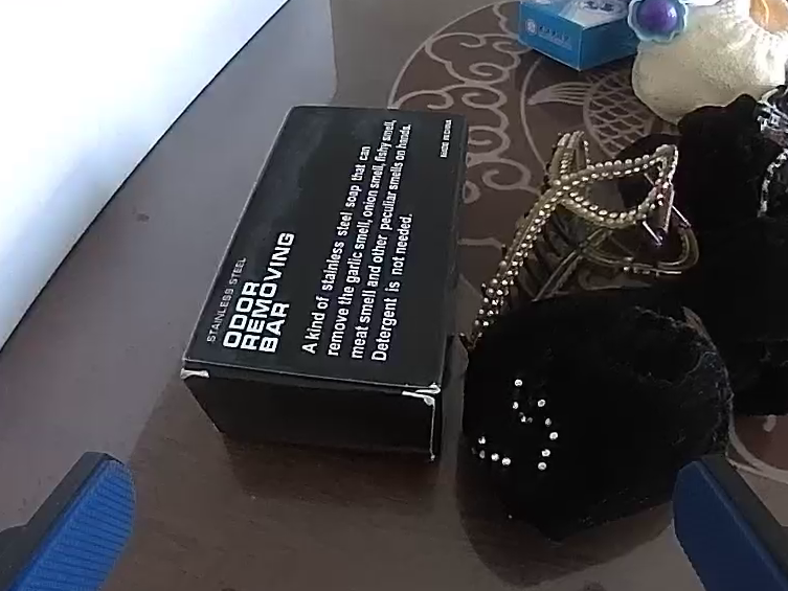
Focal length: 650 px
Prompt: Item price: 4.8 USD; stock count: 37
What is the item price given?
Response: 4.8 USD

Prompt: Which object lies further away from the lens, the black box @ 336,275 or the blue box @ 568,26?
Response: blue box

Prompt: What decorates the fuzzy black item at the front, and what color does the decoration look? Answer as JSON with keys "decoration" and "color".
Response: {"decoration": "small shiny studs", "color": "silver"}

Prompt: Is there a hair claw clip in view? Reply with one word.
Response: Yes

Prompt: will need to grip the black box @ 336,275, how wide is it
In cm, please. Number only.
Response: 5.8

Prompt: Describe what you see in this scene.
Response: A black box with white printing lies on a dark brown surface, next to a gold-toned hair claw clip and some fuzzy black items. Part of a blue box and a cream-colored object with a purple bead are near the top right. Two blue gripper fingertips show at the bottom corners.

